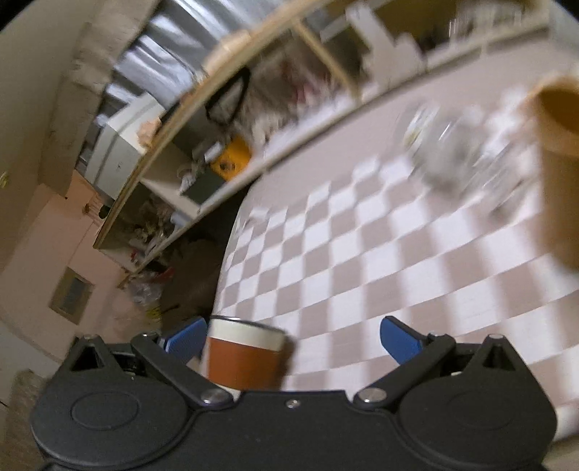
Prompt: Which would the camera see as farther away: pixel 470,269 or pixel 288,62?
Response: pixel 288,62

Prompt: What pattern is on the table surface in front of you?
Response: A checkered pattern

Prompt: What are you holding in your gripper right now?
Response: Nothing

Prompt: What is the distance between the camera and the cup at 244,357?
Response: 22.9 cm

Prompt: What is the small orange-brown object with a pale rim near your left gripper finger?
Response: It looks like a small cup, orange-brown with a pale rim.

